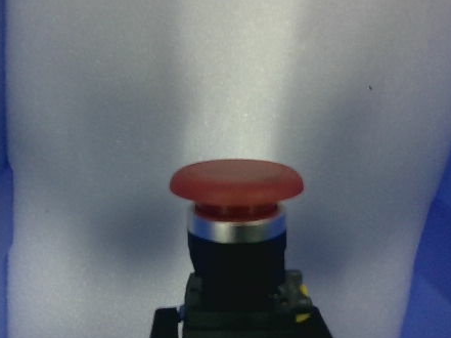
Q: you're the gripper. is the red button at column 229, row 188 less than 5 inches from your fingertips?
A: Yes.
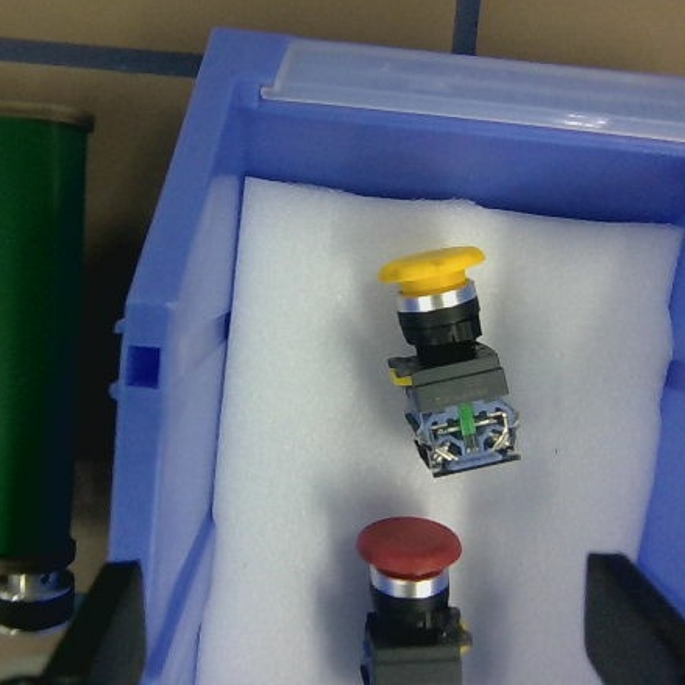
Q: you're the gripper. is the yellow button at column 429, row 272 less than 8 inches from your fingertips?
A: Yes.
